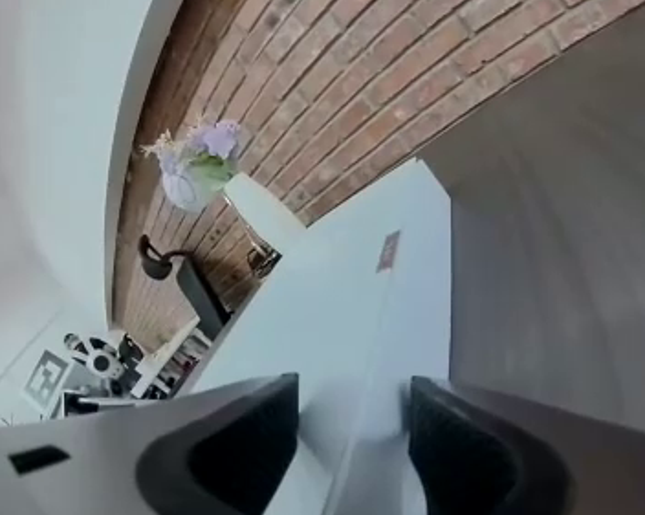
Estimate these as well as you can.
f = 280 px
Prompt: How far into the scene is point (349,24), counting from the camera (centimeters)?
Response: 46.8 cm.

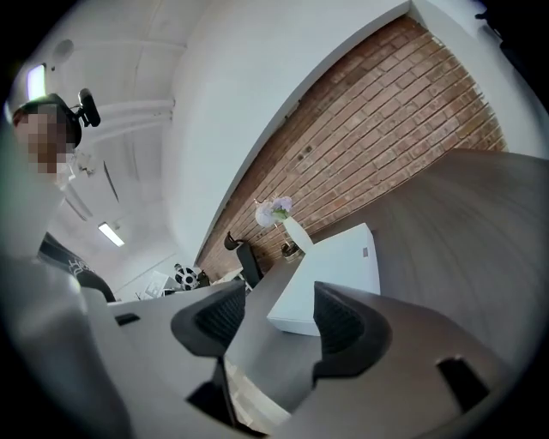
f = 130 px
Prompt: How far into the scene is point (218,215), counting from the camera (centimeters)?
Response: 142.5 cm.

